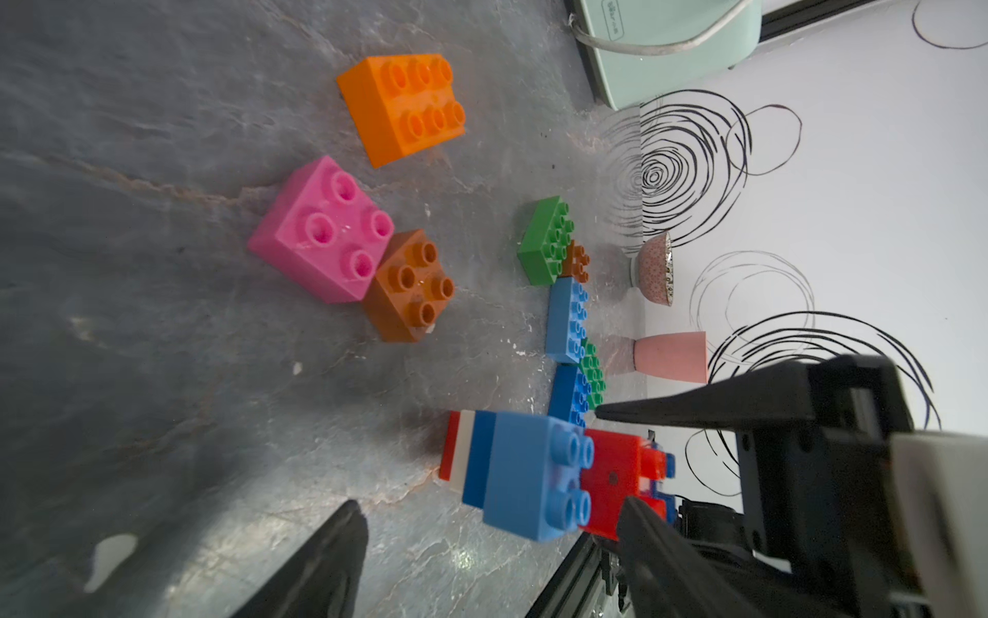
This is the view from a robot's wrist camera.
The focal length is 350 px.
Prompt: Is 10 centimeters more than the distance from the fingertips to the green brick located at (550, 228)? True or false?
Response: False

Prompt: How far is the blue brick located at (536, 503) from where the fingertips are?
Response: Approx. 1.5 centimeters

